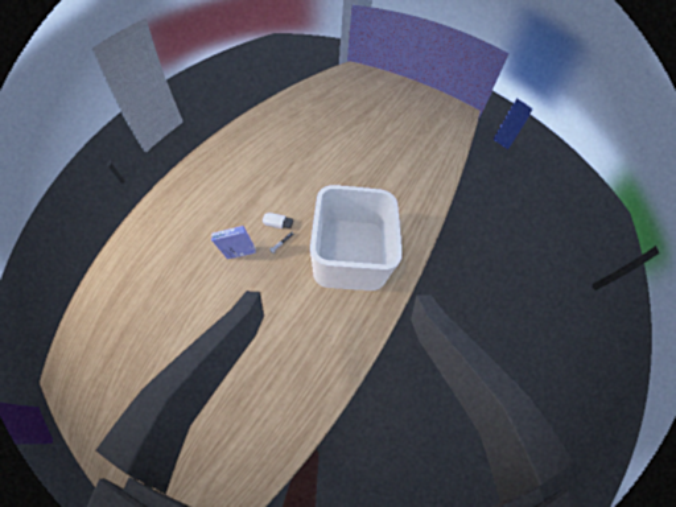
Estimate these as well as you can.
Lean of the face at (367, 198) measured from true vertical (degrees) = 1
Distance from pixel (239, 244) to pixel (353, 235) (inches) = 8.1
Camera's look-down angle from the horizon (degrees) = 64
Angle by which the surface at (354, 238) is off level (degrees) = 0
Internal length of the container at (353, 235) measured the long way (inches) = 5.0
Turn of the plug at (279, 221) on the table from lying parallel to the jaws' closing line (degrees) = 12
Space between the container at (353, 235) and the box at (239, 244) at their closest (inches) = 4.4
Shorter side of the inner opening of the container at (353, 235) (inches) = 4.5
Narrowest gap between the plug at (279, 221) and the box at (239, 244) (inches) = 1.8
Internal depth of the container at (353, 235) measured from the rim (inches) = 3.6
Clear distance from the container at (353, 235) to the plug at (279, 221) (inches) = 2.0
